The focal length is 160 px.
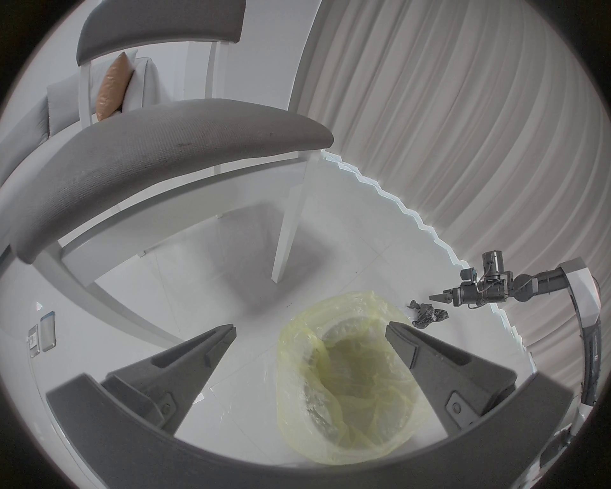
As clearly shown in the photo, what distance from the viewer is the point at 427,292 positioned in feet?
2.214

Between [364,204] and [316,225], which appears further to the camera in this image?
[364,204]

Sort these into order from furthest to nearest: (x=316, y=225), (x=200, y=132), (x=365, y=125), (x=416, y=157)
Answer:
1. (x=365, y=125)
2. (x=416, y=157)
3. (x=316, y=225)
4. (x=200, y=132)

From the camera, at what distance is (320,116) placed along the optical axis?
4.450 ft

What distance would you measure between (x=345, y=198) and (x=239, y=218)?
66.1 cm

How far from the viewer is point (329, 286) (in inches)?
22.13

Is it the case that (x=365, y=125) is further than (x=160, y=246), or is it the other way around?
(x=365, y=125)

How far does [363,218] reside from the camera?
2.998 ft

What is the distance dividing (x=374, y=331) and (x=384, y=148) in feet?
4.402

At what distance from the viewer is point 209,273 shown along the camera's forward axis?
1.546ft

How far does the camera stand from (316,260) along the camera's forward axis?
0.623 meters

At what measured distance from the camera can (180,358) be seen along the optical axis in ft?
0.160

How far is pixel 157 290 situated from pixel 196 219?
433mm

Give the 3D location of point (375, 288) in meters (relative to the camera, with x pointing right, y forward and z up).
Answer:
(0.278, 0.609, -0.171)

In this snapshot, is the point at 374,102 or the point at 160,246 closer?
the point at 160,246

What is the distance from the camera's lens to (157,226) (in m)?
0.114

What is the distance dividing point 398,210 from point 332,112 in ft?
3.519

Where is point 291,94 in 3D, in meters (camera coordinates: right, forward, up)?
(-0.152, 1.432, 1.676)

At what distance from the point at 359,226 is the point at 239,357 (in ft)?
2.544

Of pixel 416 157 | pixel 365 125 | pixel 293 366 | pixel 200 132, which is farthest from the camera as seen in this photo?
pixel 365 125

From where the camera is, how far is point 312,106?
1351 millimetres

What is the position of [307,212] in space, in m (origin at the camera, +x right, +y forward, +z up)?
(0.012, 0.808, 0.164)

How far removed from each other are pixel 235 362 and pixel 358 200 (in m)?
1.061
